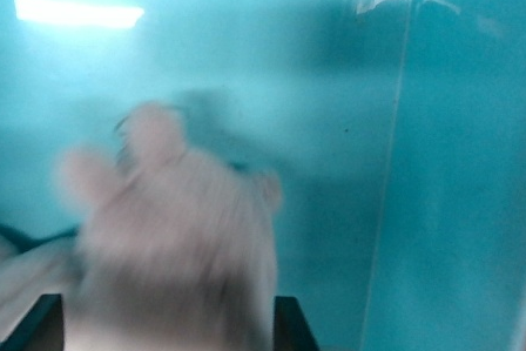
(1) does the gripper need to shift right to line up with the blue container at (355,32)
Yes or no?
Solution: Yes.
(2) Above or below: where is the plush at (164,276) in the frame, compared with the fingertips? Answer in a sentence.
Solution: The plush at (164,276) appears above the fingertips in the frame.
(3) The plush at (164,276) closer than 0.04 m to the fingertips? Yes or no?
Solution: Yes.
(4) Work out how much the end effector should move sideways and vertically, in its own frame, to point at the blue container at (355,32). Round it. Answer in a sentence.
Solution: To center the blue container at (355,32) on the tool axis, the gripper moves 9 cm to the right and 12 cm up.
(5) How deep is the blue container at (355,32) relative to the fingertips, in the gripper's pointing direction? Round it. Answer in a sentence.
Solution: The approach depth from the fingertips to the blue container at (355,32) is about 6 cm.
